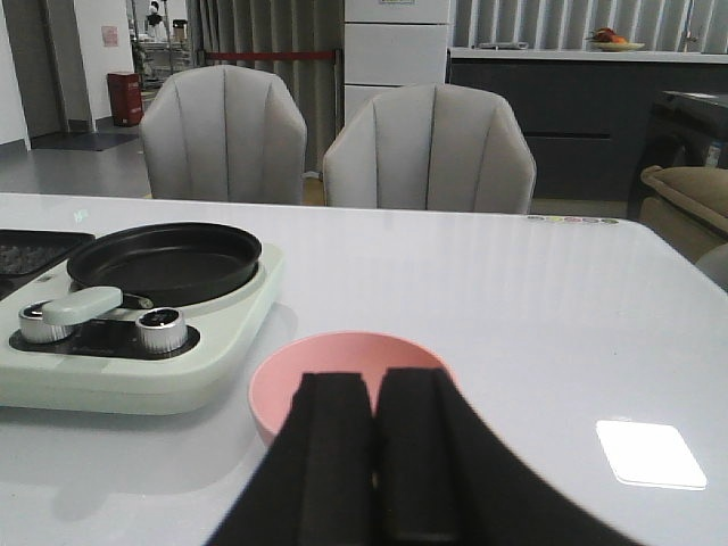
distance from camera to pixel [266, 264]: 53 centimetres
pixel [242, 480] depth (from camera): 36 centimetres
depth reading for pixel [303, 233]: 80 centimetres
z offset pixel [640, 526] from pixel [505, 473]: 25 centimetres
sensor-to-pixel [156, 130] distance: 163 centimetres
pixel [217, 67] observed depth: 176 centimetres
